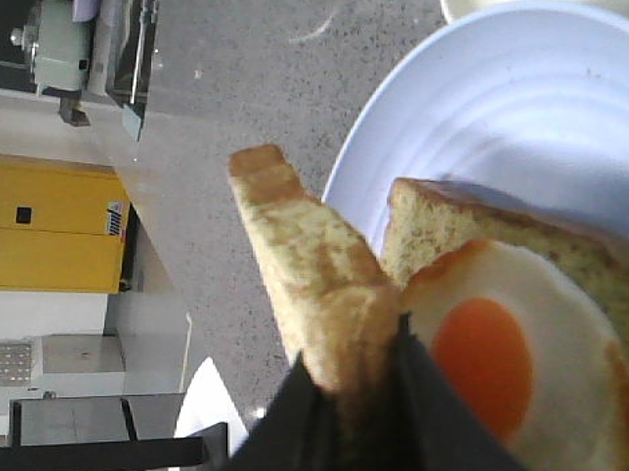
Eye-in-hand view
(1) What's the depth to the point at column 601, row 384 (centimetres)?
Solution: approx. 13.5 cm
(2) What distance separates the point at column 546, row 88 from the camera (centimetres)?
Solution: approx. 18.8 cm
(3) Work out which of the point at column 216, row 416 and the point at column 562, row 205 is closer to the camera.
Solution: the point at column 562, row 205
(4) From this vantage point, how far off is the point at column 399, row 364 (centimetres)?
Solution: approx. 10.2 cm
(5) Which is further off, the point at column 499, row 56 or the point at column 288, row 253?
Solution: the point at column 499, row 56
